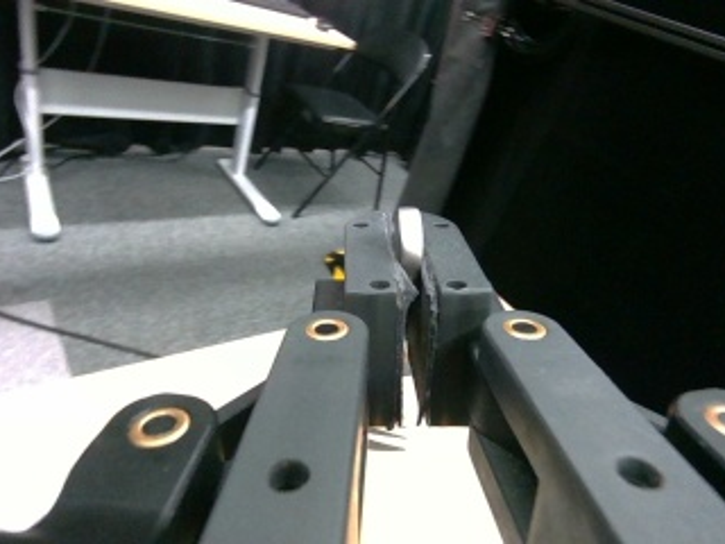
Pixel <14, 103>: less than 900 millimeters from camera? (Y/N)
N
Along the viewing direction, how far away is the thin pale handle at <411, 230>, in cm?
10.2 centimeters
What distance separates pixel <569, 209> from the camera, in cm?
130.8 centimeters
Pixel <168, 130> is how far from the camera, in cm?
218.4 centimeters
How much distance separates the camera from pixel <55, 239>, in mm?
1551 millimeters
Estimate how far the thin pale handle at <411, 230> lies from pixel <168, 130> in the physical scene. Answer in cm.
233.9 centimeters
